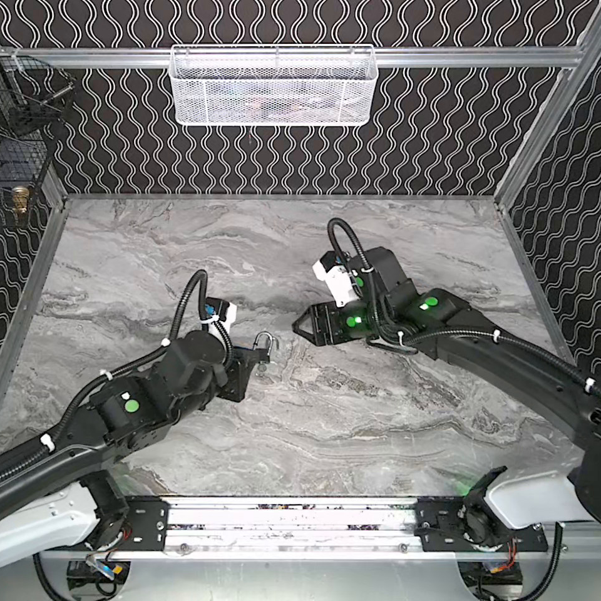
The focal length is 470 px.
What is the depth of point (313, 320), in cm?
73.0
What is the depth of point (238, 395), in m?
0.67
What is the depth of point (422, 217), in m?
1.19
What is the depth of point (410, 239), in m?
1.14
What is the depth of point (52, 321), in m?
1.00
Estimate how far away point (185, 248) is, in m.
1.13
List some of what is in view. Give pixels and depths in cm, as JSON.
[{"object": "white wire mesh basket", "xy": [273, 77], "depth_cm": 60.2}, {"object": "aluminium base rail", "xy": [195, 526], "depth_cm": 77.0}, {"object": "black wire basket", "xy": [4, 128], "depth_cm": 101.5}, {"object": "brass padlock in basket", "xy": [20, 193], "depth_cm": 82.8}]
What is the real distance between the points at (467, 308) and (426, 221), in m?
0.63
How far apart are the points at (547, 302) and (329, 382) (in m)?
0.58
